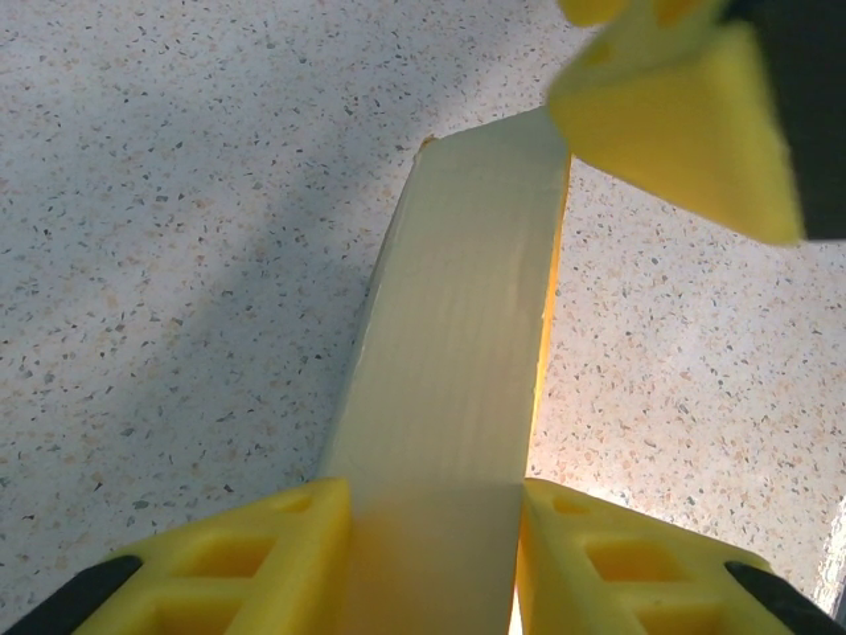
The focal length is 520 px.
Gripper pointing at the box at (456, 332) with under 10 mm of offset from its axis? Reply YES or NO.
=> NO
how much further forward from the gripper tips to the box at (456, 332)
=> 21 mm
